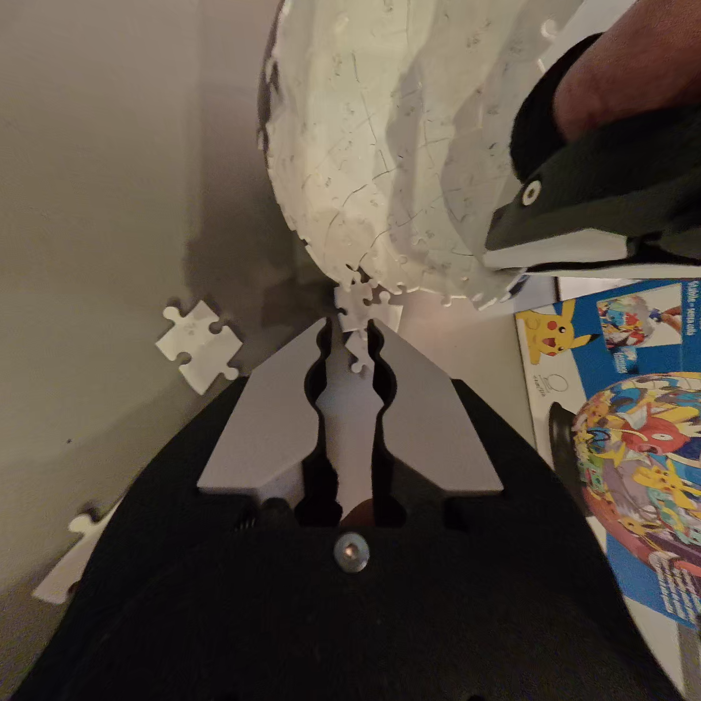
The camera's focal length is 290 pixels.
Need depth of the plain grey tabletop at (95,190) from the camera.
Approximately 11.9cm.
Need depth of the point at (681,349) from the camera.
Approximately 15.3cm.
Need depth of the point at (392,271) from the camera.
Approximately 16.9cm.
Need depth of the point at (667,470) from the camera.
Approximately 16.2cm.
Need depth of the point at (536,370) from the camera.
Approximately 22.0cm.
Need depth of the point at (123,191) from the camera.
Approximately 12.4cm.
